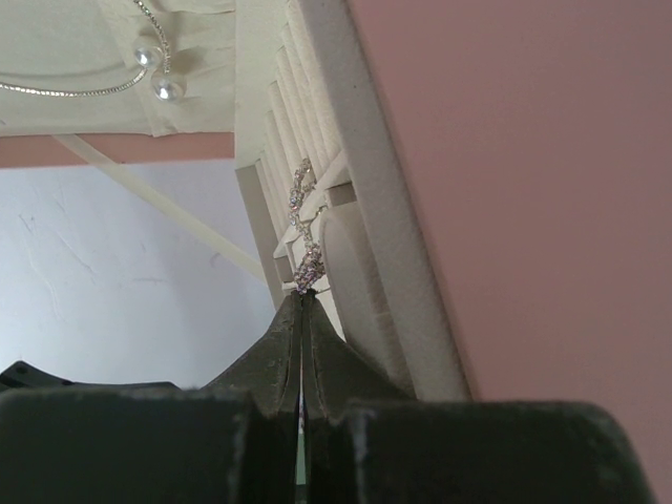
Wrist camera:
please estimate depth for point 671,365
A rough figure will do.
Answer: 0.08 metres.
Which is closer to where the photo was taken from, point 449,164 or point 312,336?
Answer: Point 449,164.
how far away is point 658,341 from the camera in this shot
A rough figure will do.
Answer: 0.08 metres.
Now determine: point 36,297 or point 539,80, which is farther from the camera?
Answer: Point 36,297.
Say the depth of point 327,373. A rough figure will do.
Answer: 0.08 metres.
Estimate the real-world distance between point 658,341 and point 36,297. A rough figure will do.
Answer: 0.64 metres.
